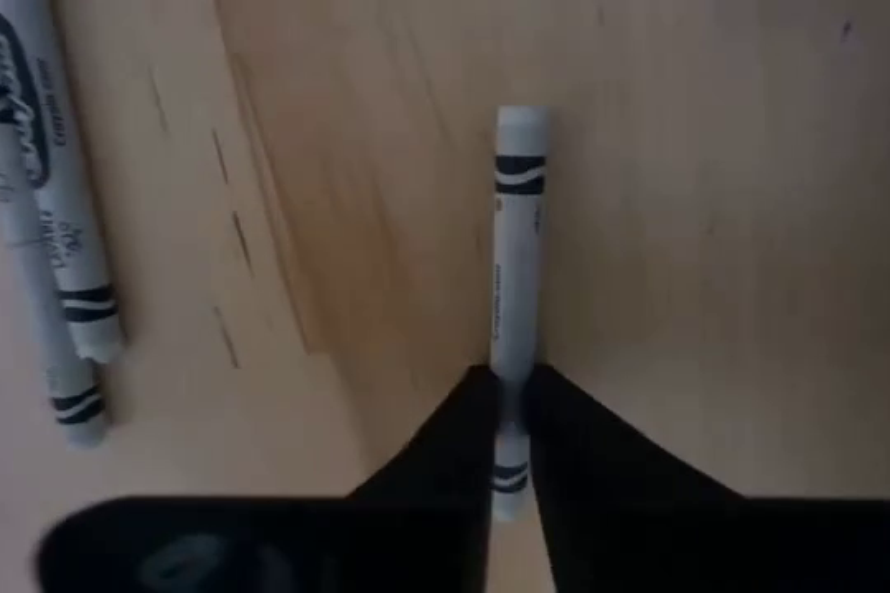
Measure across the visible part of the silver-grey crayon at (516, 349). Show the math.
True size ≈ 8.0 cm
Edge pixels: (512, 520), (522, 106)
Size in the image = sqrt((522 - 512)^2 + (520 - 106)^2) = 414 px
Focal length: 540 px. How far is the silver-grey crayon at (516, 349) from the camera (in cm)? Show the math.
Distance = focal length * true size / size in the image = 540 * 8.0 / 414 = 10.4 cm
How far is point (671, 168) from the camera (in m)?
0.095
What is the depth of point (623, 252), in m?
0.100
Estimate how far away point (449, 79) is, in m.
0.093
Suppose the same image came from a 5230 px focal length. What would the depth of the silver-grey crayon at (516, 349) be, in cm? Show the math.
Distance = focal length * true size / size in the image = 5230 * 8.0 / 414 = 101.1 cm
